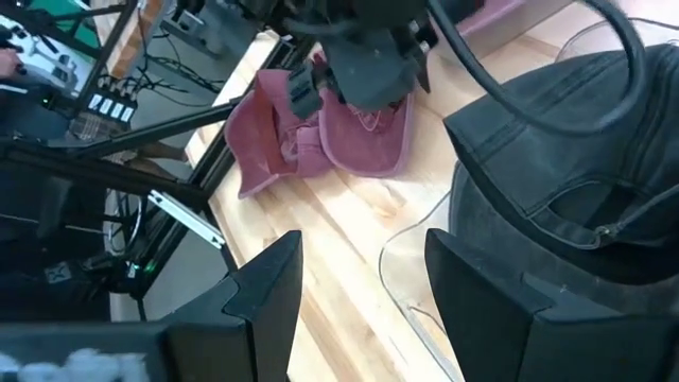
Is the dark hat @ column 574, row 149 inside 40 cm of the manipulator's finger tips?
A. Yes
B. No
A

